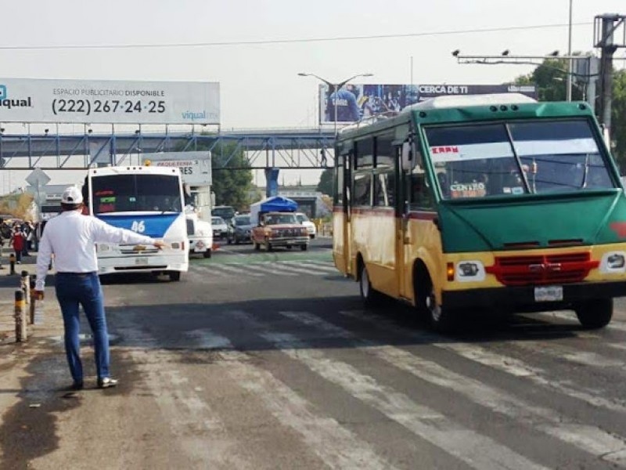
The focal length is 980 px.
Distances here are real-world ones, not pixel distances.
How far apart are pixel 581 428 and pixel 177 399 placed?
3.56 m

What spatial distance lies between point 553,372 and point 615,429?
2.36 meters

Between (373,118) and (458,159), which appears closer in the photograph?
(458,159)

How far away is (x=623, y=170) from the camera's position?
7088 cm

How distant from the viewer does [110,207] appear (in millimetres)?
24578

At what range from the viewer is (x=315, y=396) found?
8789 mm

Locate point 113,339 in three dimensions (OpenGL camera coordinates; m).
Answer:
(-2.69, -1.40, -13.20)

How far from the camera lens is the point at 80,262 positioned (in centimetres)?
929

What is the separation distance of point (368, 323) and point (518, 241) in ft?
11.3

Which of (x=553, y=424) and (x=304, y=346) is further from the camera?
(x=304, y=346)

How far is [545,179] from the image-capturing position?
12055 mm

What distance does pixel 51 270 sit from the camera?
91.1 ft

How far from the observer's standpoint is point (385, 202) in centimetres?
1450

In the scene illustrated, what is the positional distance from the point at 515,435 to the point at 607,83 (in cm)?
2858

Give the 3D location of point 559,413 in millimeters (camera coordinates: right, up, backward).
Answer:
(1962, -1421, -7805)

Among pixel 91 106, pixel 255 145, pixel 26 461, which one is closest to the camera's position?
pixel 26 461

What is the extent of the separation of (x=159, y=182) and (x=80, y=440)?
1808 cm

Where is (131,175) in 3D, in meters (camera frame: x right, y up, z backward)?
(-4.60, 1.52, -24.94)

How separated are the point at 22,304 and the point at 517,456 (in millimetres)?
8264

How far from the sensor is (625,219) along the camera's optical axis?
38.6ft

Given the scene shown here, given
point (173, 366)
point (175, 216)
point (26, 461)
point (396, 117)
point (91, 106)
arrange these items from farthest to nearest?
1. point (91, 106)
2. point (175, 216)
3. point (396, 117)
4. point (173, 366)
5. point (26, 461)

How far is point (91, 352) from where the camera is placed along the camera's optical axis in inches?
469
